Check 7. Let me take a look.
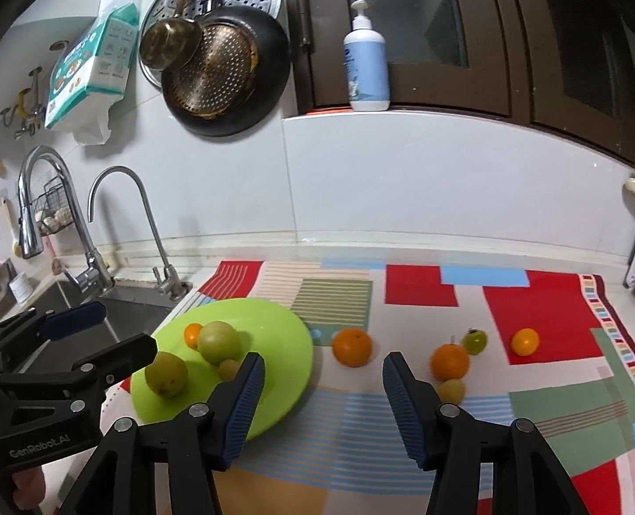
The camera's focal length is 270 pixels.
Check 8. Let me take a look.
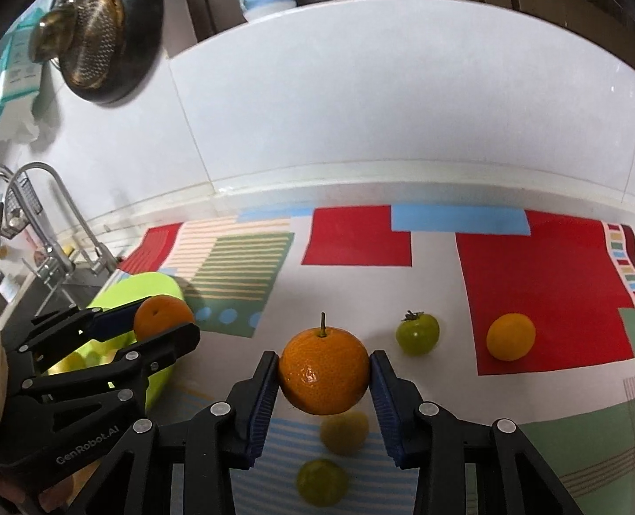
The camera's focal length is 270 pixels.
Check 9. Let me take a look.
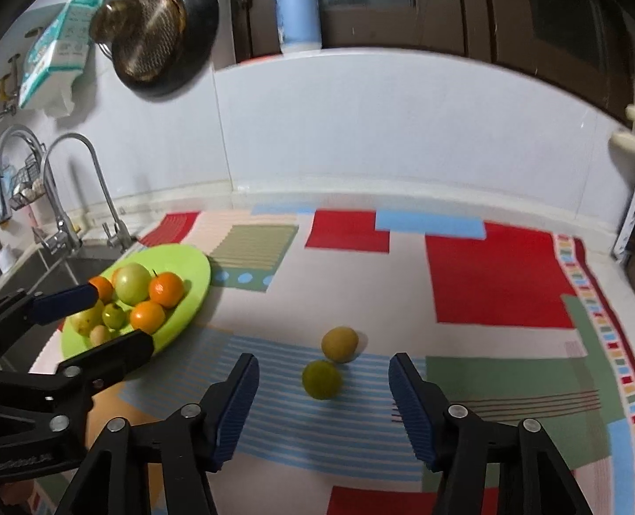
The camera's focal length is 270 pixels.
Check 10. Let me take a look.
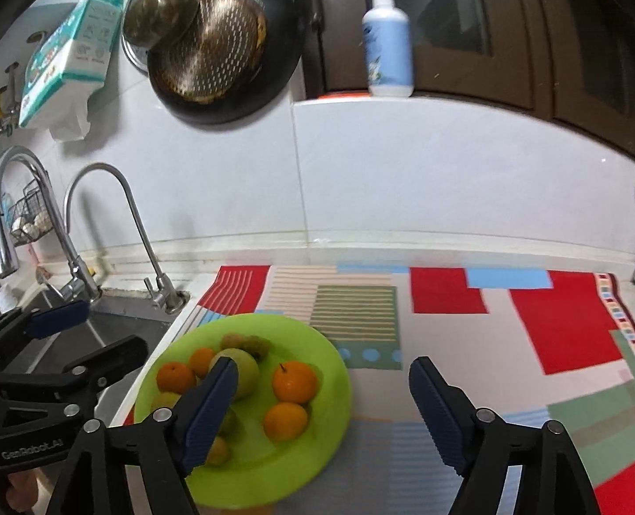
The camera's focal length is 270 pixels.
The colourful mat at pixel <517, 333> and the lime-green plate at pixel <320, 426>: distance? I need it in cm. 25.7 cm.
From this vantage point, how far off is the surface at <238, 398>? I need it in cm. 21.8 cm.
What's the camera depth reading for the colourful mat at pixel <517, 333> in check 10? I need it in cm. 25.6 cm.
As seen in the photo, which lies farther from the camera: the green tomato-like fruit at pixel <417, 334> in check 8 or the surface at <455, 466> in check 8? The green tomato-like fruit at pixel <417, 334> in check 8.
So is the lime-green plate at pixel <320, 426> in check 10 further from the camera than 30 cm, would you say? Nope.
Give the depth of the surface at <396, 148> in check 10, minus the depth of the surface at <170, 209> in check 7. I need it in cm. -17.0 cm.
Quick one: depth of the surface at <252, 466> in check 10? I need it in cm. 16.4 cm.
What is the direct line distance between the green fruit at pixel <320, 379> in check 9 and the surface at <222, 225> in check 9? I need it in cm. 31.1 cm.
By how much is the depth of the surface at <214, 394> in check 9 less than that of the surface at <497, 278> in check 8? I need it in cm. 11.7 cm.
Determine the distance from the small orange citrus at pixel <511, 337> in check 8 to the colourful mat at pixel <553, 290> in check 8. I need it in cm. 9.6 cm.
